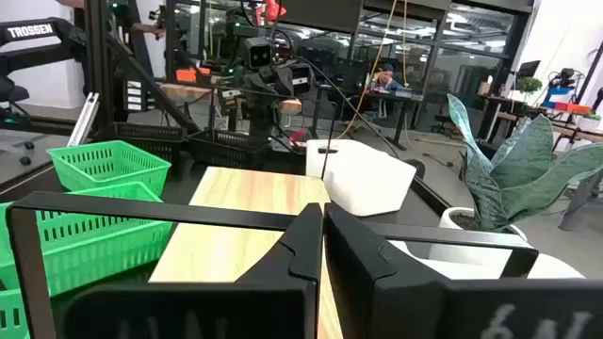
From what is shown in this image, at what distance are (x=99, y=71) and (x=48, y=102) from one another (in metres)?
3.60

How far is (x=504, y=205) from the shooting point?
0.35 meters

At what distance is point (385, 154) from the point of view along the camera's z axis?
631mm

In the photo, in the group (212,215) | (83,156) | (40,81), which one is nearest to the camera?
(212,215)

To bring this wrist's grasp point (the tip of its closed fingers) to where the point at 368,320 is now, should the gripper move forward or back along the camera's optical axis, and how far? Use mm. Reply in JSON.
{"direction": "back", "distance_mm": 44}

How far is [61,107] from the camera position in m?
3.42

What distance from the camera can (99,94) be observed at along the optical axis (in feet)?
2.33

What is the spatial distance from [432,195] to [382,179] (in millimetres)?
183

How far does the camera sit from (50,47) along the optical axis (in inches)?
50.32

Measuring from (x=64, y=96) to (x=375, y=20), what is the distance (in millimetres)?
4048

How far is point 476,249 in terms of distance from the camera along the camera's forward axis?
0.36 m

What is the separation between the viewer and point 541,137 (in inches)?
12.05

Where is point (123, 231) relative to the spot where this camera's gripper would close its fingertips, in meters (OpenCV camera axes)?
(-0.187, 0.043, 0.198)

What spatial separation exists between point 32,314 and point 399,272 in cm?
14.1

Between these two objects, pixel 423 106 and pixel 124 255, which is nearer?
pixel 124 255

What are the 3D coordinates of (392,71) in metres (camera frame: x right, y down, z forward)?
(1.391, -1.487, 4.613)

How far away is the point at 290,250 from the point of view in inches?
2.81

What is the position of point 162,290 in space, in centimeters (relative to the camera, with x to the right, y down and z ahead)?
(-1.5, 1.3, 3.4)

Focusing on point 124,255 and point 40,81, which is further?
point 40,81

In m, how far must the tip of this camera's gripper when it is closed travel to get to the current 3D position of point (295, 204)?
0.32

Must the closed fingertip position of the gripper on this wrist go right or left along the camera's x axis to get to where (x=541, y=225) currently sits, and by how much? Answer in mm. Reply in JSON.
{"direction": "right", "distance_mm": 2174}

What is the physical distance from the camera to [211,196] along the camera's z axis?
415 millimetres

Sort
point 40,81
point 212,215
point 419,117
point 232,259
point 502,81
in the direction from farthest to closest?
point 419,117 → point 502,81 → point 40,81 → point 232,259 → point 212,215

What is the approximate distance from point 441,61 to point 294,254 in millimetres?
5234

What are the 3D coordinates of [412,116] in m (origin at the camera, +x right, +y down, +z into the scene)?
(1.830, -0.877, 5.007)

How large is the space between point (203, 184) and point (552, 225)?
342.7 cm

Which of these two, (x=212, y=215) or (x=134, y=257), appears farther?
(x=134, y=257)
